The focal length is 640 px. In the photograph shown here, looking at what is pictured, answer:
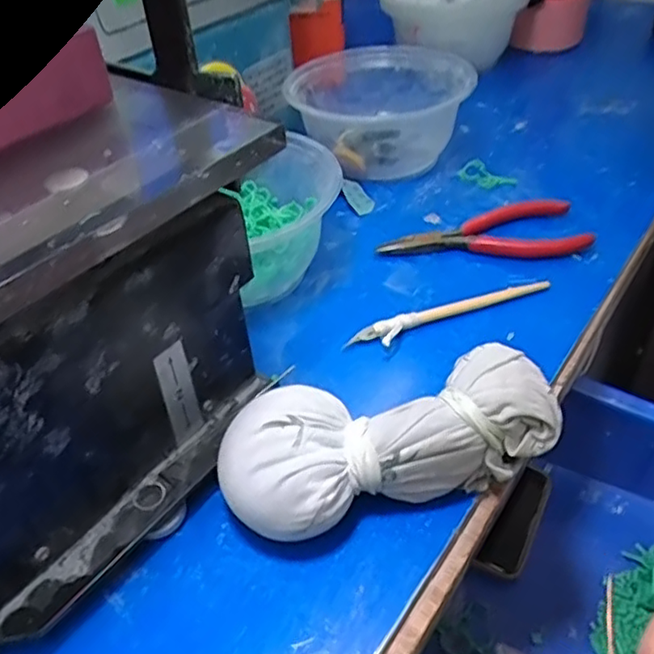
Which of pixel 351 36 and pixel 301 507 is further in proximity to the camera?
pixel 351 36

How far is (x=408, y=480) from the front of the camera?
248 millimetres

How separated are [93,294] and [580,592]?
323mm

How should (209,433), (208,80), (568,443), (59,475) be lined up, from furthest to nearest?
(568,443) > (209,433) > (59,475) > (208,80)

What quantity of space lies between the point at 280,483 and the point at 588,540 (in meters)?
0.254

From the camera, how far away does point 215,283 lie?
0.247 meters

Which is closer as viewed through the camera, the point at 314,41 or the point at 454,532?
the point at 454,532

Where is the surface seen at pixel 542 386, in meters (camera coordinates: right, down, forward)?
(0.088, 0.024, 0.262)

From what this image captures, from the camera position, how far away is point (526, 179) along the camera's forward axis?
1.473 ft

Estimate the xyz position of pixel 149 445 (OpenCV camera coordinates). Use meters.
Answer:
(-0.072, 0.048, 0.259)

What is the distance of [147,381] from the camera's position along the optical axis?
244 millimetres

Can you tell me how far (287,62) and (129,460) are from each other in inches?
13.10

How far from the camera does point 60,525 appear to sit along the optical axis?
234mm

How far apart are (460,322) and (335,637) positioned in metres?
0.174

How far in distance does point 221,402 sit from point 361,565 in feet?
0.309

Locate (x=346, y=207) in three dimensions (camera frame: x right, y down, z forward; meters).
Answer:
(0.013, -0.082, 0.435)

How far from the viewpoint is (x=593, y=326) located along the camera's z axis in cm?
33.9

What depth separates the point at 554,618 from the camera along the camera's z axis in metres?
0.360

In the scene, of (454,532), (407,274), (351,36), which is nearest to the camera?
(454,532)

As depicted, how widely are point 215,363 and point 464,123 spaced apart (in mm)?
348

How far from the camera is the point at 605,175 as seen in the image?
1.419 feet

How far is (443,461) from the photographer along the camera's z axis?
9.70 inches

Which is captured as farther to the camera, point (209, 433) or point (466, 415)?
point (209, 433)
